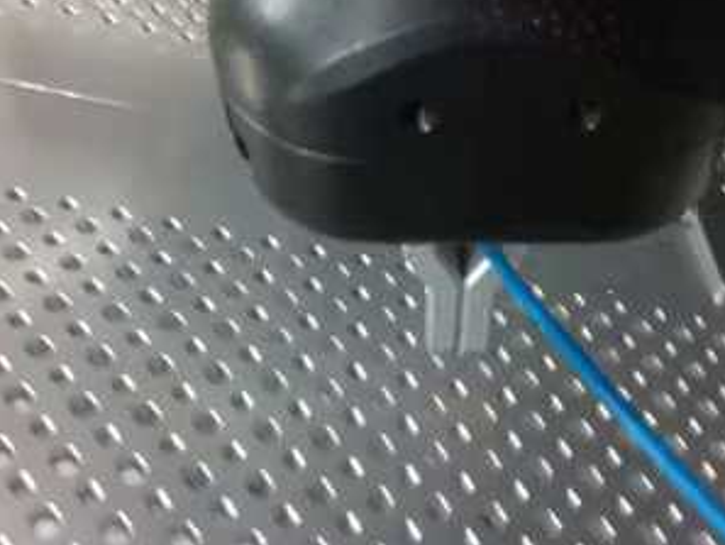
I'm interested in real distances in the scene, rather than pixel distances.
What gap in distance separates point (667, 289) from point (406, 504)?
0.18 metres

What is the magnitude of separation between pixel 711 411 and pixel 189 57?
12.02 inches

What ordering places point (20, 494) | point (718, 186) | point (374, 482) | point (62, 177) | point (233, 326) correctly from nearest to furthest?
point (20, 494) → point (374, 482) → point (233, 326) → point (62, 177) → point (718, 186)

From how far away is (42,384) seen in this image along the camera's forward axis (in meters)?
0.25

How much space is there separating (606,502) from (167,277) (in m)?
0.19

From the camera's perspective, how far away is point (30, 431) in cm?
24.1

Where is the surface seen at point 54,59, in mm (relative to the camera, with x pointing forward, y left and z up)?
(371, 147, 102)

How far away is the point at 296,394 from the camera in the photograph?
0.882 feet

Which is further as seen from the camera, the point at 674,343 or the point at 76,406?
the point at 674,343

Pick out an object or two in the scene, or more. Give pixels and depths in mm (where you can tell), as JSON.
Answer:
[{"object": "black housing", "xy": [489, 101]}, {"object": "blue cable", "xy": [611, 394]}, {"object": "tabletop", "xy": [120, 409], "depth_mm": 253}]

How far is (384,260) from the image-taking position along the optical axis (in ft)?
1.07

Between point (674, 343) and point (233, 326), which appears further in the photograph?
point (674, 343)

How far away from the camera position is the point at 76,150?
33.2cm

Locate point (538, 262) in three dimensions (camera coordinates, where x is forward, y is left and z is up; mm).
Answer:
(345, -83, 5)

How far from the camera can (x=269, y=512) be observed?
9.37 inches

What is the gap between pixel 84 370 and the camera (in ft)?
0.85

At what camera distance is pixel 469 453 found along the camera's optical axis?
0.874 ft

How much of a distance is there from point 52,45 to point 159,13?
0.212 feet
